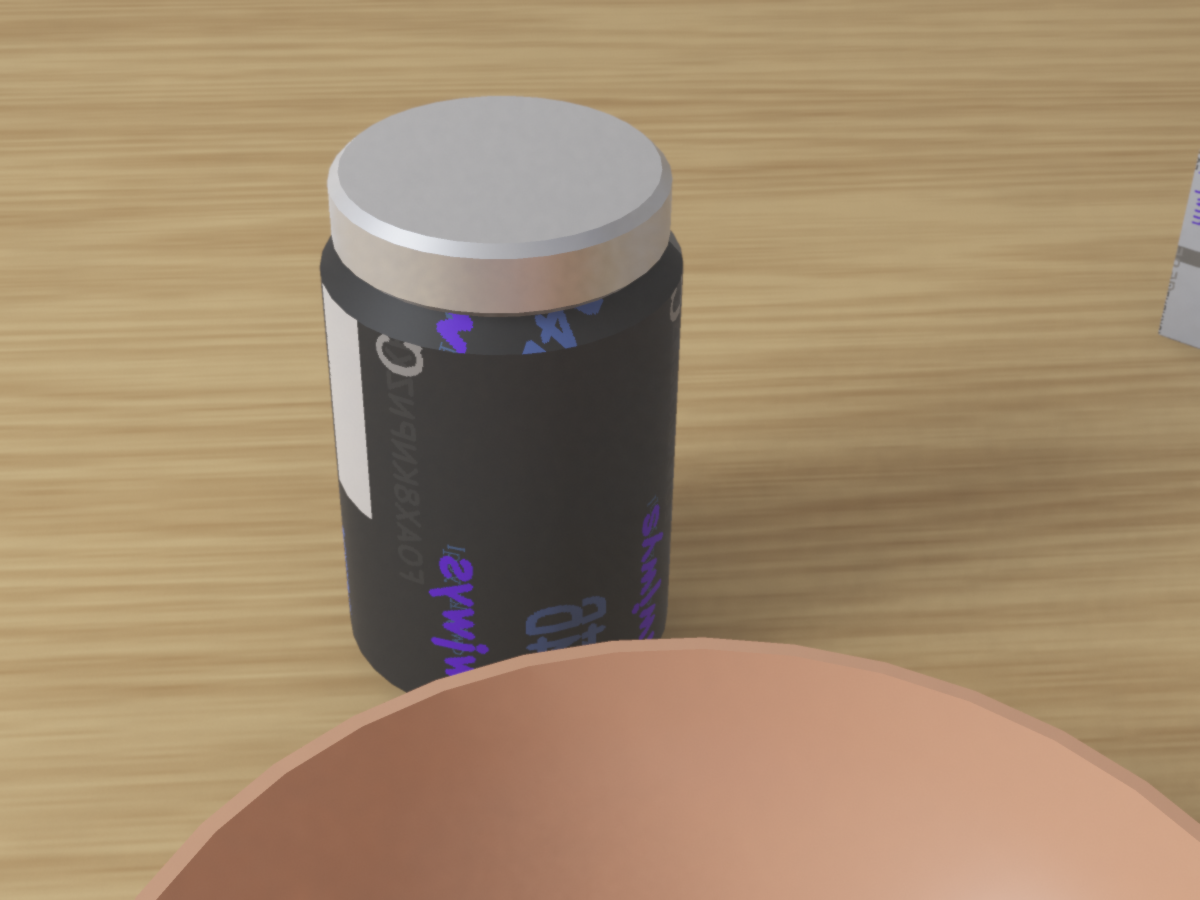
[request] Which object lies further away from the lens, the jar located at 502,382 or the spot at pixel 255,428?
[reply] The spot at pixel 255,428
[request] Please tell me the depth of the spot at pixel 347,827 as seen from the camera. In millimetres, please.
[reply] 301 mm
[request] What is the distance between the camera and the spot at pixel 640,267? In millimetres, please.
[reply] 332 mm
[request] nearer the camera? the spot at pixel 449,241 or the spot at pixel 977,233
[reply] The spot at pixel 449,241
[request] need distance the spot at pixel 255,428 to the jar located at 502,382
In millimetres, please.
[reply] 159 mm
[request] The spot at pixel 984,723 is how far from the camera? In millimetres, please.
[reply] 307 mm
[request] In this picture, how far from the camera is the spot at pixel 79,90? In millimetres, please.
[reply] 635 mm
[request] Q: distance between the spot at pixel 449,241 and the spot at pixel 347,827? In millimetres, please.
[reply] 102 mm
